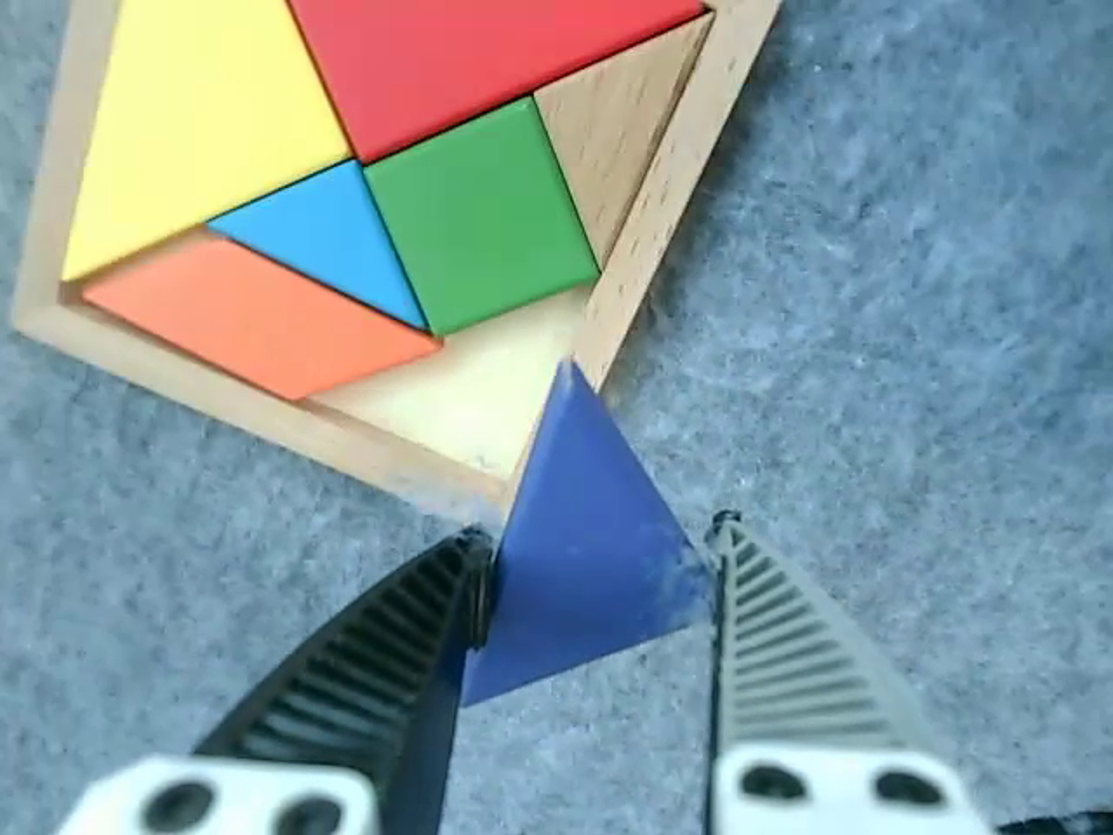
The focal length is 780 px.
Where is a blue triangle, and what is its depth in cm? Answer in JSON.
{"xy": [319, 227], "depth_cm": 15.6}
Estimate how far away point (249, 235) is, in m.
0.159
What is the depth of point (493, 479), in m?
0.172
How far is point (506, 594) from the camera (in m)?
0.122
